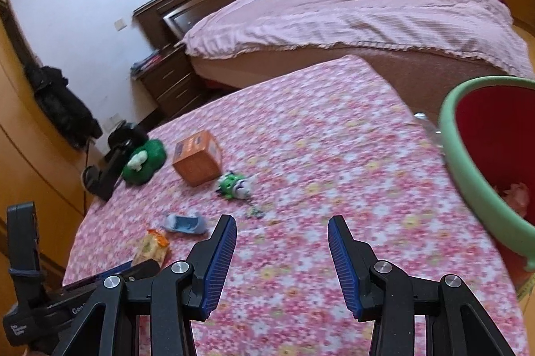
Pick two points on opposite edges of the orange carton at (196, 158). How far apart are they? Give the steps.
Actual size ~ 5.8 cm
Edges: (187, 138), (208, 181)
Apparent size = sqrt((208 - 187)**2 + (181 - 138)**2) = 48 px
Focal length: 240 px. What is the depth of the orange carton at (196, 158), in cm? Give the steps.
Depth = focal length * actual size / apparent size = 240 * 5.8 / 48 = 29.0 cm
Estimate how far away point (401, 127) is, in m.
0.23
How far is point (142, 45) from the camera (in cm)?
159.9
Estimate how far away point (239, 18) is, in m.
1.42
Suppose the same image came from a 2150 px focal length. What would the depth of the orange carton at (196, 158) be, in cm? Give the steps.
Depth = focal length * actual size / apparent size = 2150 * 5.8 / 48 = 259.8 cm
